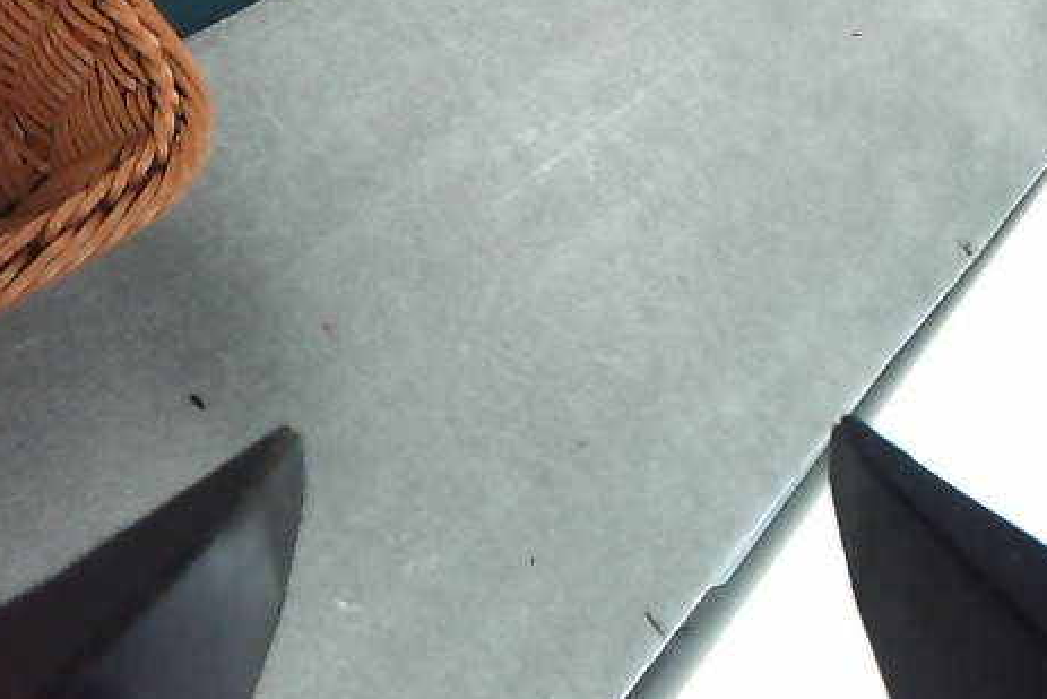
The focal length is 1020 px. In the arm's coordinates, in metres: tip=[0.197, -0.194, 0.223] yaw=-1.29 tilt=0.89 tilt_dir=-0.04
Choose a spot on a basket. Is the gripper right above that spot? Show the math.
Basket: at (12, 114)
Where the gripper would land: (320, 613)
Gap right in the image ≈ -0.103 m
Gap up in the image ≈ 0.127 m
Image right, in the arm's axes = (cos(yaw), sin(yaw)) = (cos(-1.29), sin(-1.29)) = (0.277, -0.961)
Image up, in the arm's axes = (-sin(yaw), cos(yaw)) = (0.961, 0.277)
Move = gap right * image right + gap up * image up = -0.103 * (0.277, -0.961) + 0.127 * (0.961, 0.277) = (0.094, 0.134) m
Goal = tip + move = (0.197, -0.194) + (0.094, 0.134) = (0.291, -0.060) m
Length of the move = sqrt(0.094^2 + 0.134^2) = 0.164 m
Lined up (within 0.02 m)? 0.164 >= 0.02, so no
